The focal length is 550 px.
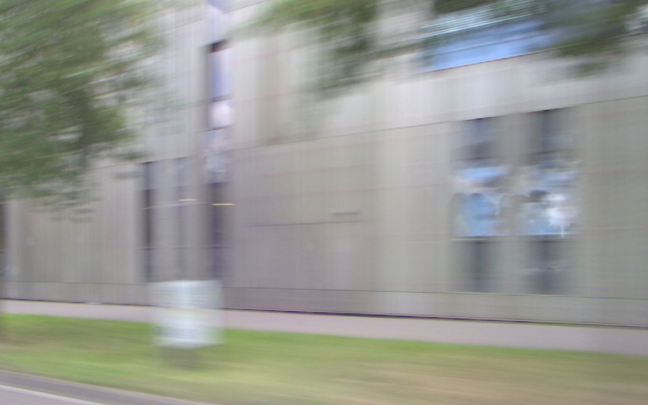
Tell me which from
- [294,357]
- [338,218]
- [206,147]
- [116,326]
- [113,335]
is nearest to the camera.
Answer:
[294,357]

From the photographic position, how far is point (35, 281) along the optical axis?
18826mm

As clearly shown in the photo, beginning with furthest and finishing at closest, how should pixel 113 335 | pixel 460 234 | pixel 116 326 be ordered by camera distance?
pixel 460 234 → pixel 116 326 → pixel 113 335

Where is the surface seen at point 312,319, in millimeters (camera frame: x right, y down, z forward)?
(-277, 2677, 12879)

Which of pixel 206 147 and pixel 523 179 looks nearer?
pixel 523 179

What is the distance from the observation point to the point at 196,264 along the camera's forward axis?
1569 centimetres

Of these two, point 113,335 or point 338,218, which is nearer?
point 113,335

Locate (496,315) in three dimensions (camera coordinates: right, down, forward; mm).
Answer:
(3672, 2362, 12044)

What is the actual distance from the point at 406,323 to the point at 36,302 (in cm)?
1318

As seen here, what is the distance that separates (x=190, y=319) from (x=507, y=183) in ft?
25.5

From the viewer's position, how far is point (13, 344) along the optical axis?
8.95 metres

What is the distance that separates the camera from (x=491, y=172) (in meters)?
12.5

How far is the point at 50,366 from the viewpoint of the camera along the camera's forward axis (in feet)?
22.4

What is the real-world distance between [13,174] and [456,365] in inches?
289

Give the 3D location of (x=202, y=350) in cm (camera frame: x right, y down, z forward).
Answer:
(-198, 233, 861)

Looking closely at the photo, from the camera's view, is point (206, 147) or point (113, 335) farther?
point (206, 147)

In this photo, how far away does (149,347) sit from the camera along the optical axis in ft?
29.5

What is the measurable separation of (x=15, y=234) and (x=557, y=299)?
719 inches

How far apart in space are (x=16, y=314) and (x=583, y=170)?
46.1 feet

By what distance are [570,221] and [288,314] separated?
6.69 metres

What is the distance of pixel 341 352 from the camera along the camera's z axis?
8.66 m

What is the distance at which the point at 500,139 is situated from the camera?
12246 millimetres

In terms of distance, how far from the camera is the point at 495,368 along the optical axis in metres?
7.49
